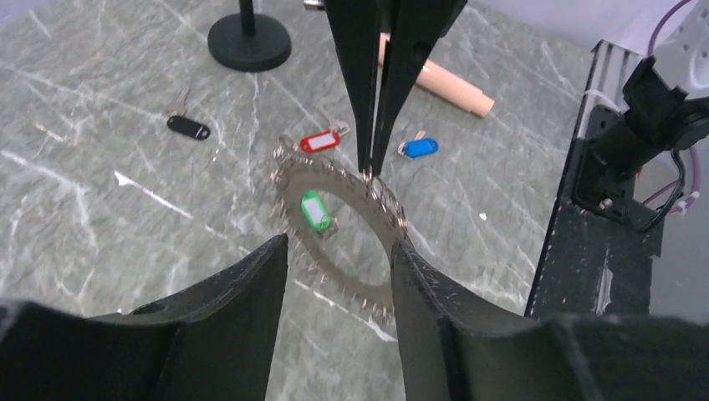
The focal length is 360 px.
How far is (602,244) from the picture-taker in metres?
0.410

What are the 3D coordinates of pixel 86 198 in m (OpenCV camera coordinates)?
(-0.263, -0.004, 0.352)

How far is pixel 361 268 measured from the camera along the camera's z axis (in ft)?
1.170

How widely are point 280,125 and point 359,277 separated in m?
0.207

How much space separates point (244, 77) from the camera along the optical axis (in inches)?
18.31

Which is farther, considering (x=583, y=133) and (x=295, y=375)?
(x=583, y=133)

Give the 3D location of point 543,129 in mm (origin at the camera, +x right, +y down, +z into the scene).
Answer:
(263, -102, 498)

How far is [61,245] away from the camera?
32.6 centimetres

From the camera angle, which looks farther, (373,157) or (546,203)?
(546,203)

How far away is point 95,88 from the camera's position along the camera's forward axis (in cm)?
42.1

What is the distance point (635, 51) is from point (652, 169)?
10.76 inches

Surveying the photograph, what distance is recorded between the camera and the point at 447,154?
448 mm

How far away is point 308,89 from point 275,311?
1.286 feet

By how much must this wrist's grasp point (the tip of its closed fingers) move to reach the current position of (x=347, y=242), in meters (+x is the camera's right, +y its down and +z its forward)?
(0.000, 0.023, 0.219)

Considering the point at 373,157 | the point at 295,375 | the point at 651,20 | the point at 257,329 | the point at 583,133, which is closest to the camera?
the point at 257,329

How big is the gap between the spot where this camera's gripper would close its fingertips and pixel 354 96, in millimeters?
70

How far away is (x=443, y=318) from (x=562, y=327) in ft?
0.123

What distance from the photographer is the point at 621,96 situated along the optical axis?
56.1 cm

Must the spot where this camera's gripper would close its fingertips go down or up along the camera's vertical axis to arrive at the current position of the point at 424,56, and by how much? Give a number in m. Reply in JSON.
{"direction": "up", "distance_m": 0.079}

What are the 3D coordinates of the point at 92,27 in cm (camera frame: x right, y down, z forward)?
(-34.5, -23.2, 47.1)

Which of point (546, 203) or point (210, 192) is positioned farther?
point (546, 203)

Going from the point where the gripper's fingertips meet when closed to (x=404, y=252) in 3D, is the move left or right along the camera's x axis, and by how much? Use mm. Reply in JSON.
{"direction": "right", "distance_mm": 23}

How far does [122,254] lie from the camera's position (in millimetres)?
330

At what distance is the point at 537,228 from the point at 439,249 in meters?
0.126

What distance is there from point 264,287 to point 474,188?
1.196 feet

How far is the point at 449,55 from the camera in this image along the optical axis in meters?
0.552

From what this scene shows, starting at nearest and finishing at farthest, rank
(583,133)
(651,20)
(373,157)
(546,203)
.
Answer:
(373,157), (546,203), (583,133), (651,20)
